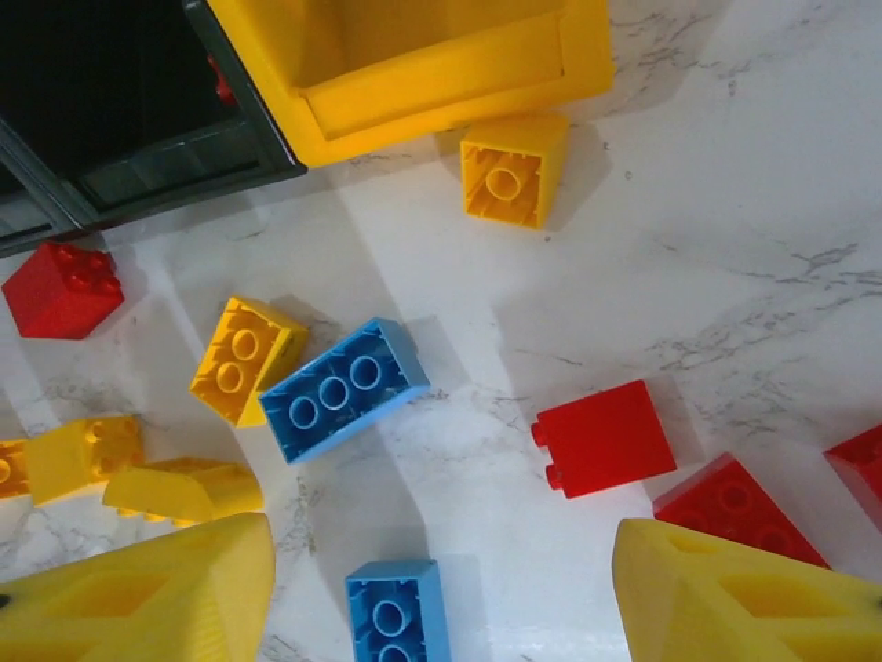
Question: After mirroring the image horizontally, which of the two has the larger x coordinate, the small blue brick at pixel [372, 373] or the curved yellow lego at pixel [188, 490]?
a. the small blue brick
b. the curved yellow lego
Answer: b

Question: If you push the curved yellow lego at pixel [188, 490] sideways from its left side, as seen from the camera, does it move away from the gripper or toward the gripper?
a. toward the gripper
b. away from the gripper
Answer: a

